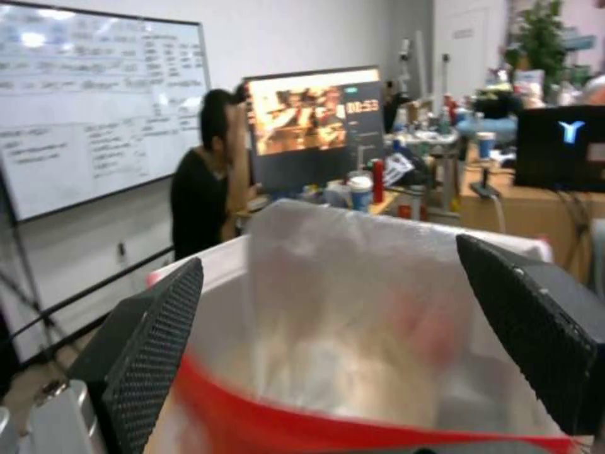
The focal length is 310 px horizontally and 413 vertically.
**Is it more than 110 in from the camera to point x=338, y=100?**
No.

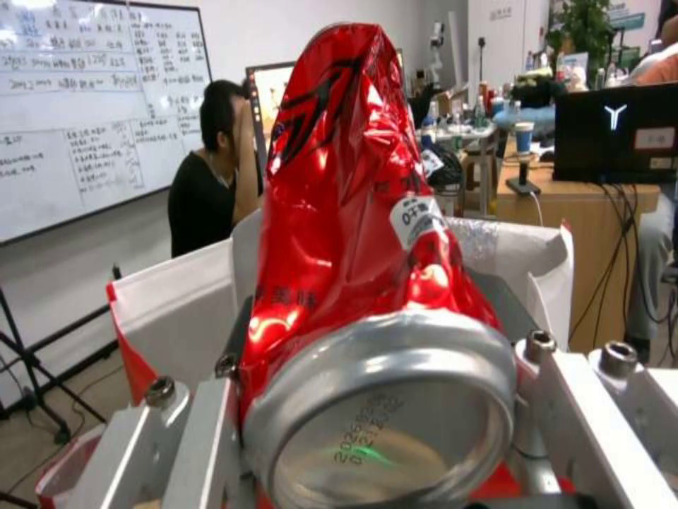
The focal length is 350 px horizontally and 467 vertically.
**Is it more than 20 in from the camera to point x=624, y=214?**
Yes.

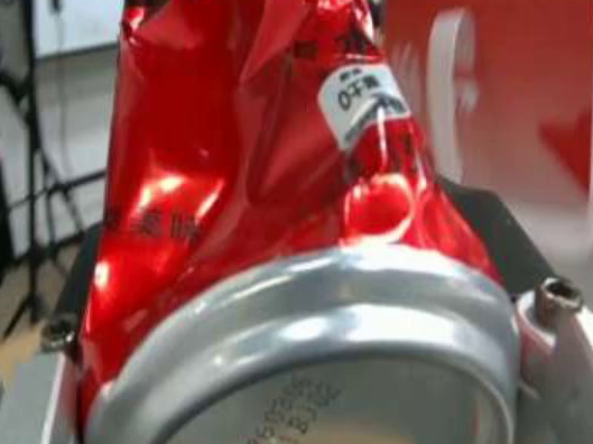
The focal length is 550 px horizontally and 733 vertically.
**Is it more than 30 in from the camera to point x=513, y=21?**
No.

